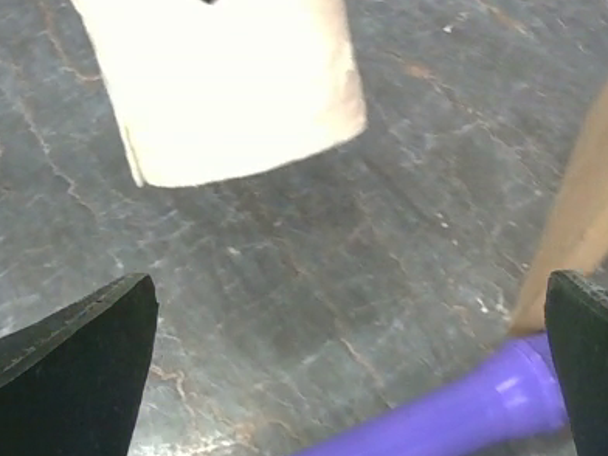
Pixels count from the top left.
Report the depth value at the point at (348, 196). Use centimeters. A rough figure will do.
Roughly 43 centimeters.

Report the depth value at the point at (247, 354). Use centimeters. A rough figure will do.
Roughly 37 centimeters.

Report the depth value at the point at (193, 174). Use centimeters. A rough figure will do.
Roughly 27 centimeters.

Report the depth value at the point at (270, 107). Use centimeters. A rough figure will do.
Roughly 26 centimeters.

